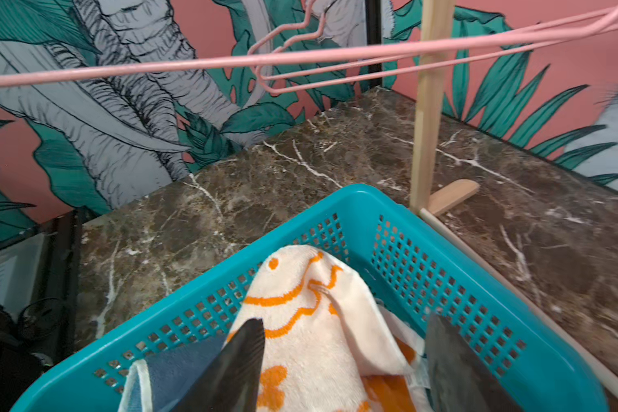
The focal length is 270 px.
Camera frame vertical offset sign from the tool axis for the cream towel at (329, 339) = down
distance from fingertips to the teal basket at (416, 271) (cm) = 21.5
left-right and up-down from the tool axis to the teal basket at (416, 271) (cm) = 7.8 right / 12.7 down
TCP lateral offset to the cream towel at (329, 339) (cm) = 1.2 left
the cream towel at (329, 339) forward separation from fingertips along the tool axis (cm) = 9.5
